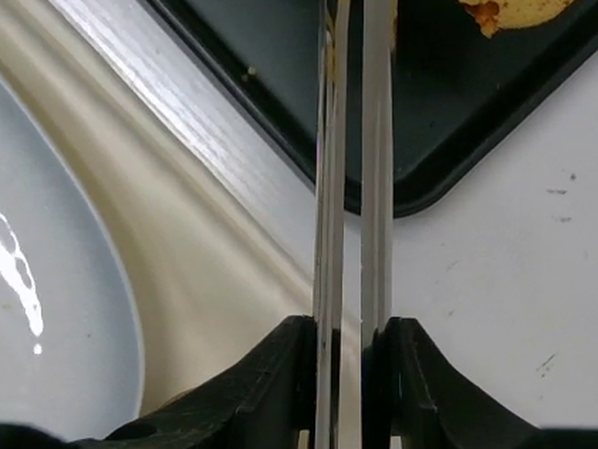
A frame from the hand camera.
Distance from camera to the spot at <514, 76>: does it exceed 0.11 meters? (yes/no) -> yes
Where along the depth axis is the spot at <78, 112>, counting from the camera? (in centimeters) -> 24.1
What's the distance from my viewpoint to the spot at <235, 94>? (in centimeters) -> 23.7
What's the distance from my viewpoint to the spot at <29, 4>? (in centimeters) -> 25.3
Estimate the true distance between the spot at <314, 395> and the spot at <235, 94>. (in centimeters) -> 14.4
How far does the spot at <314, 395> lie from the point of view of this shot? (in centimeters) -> 13.1
